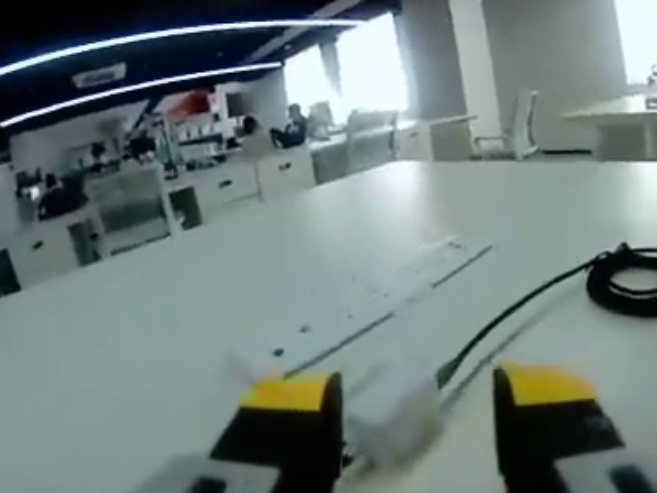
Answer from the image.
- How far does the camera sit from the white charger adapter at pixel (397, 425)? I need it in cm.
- 17.1cm, roughly.
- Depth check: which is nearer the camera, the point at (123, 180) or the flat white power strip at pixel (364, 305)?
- Pretty sure it's the flat white power strip at pixel (364, 305).
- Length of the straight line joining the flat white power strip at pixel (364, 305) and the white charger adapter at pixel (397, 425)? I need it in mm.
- It's about 172mm.
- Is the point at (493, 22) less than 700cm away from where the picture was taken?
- Yes.
